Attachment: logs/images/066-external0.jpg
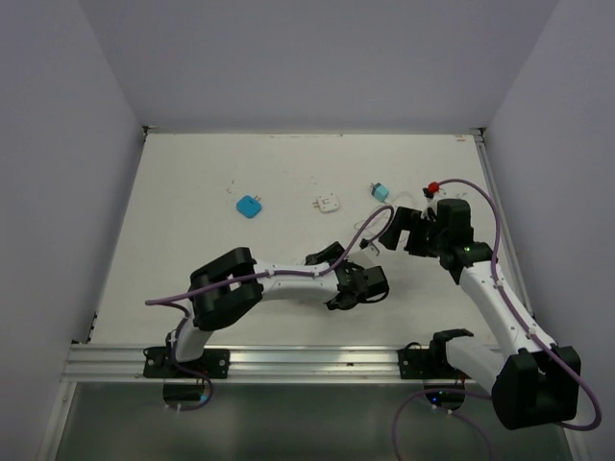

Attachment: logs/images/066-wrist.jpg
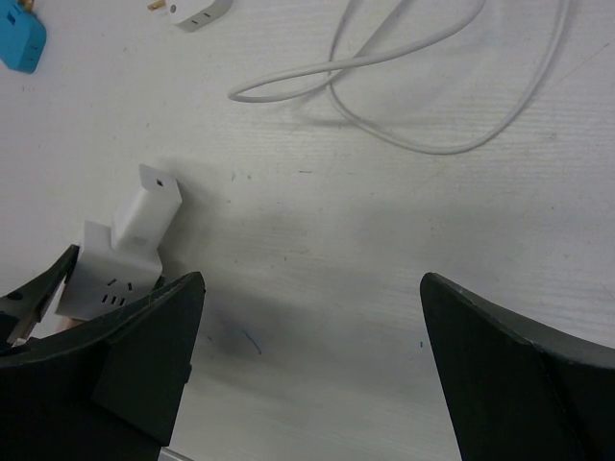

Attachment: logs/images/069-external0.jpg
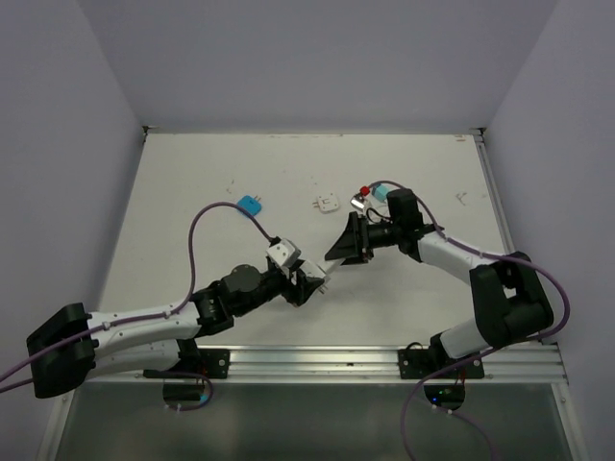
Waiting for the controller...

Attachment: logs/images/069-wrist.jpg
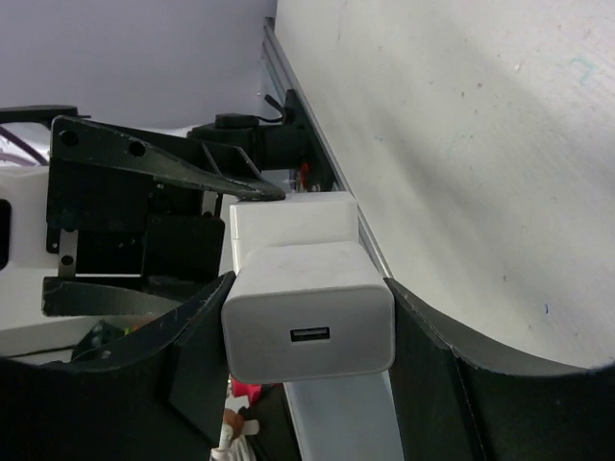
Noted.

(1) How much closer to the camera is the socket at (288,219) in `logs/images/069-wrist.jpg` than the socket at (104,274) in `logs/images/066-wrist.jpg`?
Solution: 10.2 centimeters
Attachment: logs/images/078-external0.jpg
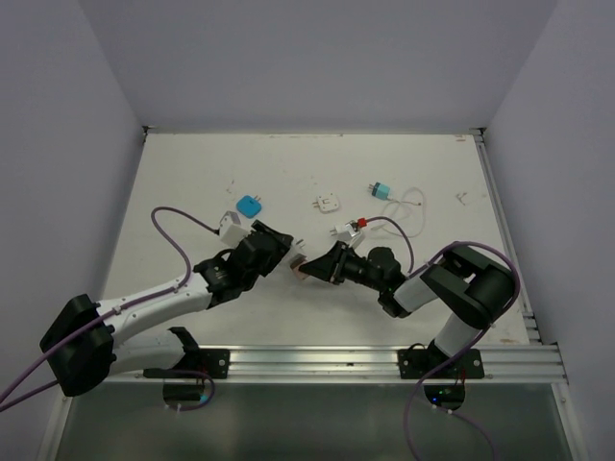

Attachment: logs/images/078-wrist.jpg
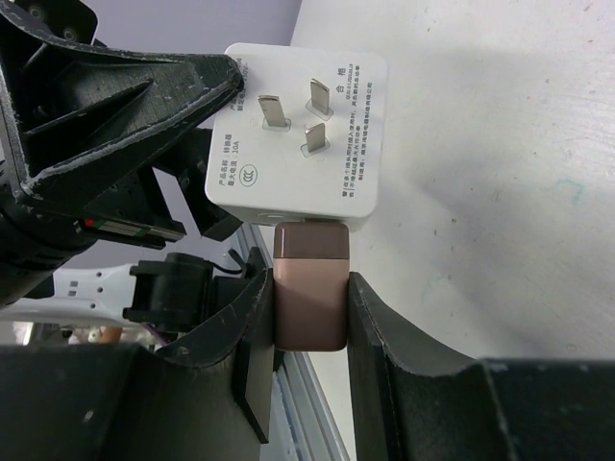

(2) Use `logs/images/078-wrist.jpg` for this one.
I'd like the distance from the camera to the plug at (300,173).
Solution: 12.7 centimeters
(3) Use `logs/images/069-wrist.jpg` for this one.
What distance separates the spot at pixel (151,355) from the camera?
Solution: 7.0 centimeters
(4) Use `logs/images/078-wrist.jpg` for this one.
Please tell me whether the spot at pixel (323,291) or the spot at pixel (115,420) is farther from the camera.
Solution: The spot at pixel (323,291)
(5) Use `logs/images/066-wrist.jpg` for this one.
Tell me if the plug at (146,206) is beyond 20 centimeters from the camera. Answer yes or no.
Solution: Yes
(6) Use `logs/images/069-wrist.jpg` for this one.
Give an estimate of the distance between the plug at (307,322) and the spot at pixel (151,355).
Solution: 5.1 centimeters
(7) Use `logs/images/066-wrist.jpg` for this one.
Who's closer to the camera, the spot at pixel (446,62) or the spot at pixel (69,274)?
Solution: The spot at pixel (446,62)
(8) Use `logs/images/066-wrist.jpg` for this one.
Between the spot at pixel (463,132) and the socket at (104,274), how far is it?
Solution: 26.5 centimeters
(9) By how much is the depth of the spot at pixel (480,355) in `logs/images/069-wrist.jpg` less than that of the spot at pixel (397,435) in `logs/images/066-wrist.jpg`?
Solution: 19.6 centimeters
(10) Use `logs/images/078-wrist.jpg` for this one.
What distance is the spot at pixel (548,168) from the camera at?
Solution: 16.7 centimeters
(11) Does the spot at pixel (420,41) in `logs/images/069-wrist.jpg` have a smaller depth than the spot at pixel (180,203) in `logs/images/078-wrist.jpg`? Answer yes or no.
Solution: Yes
